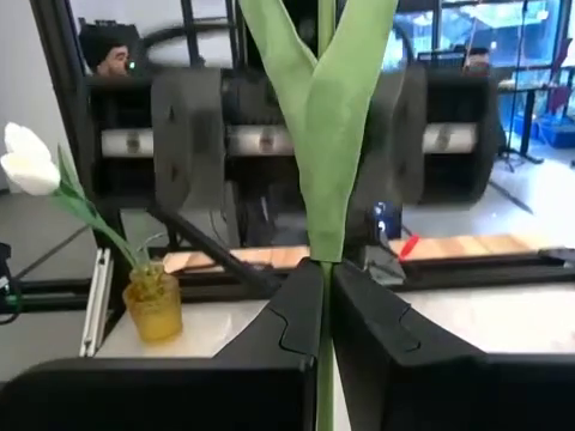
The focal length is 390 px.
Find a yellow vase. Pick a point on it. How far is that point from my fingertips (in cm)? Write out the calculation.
Where the fingertips would meet: at (332, 279), depth ≈ 10.9 cm
Yellow vase: at (151, 292), depth ≈ 52.0 cm
Forward = object depth - fingertip depth = 52.0 - 10.9 = 41.1 cm
Right of the fingertips ≈ -20.3 cm
Down from the fingertips ≈ 8.9 cm
Straight-line distance = sqrt(forward^2 + right^2 + down^2) = sqrt(41.1^2 + (-20.3)^2 + 8.9^2) = 46.7 cm
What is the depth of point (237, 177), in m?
0.171
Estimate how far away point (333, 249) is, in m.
0.104
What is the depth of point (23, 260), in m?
2.731
